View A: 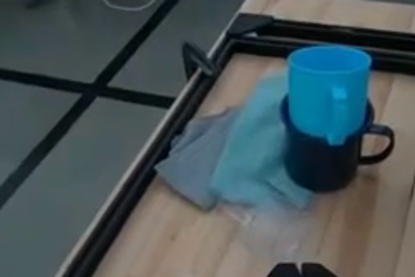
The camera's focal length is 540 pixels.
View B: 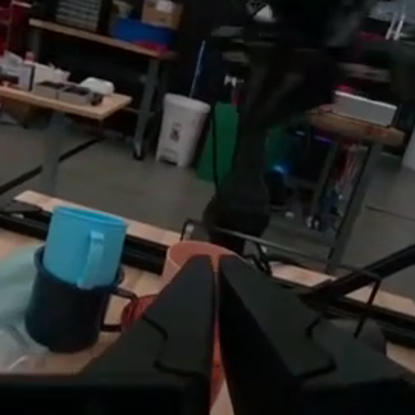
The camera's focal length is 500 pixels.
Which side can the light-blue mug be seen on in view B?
left

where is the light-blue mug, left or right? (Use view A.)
right

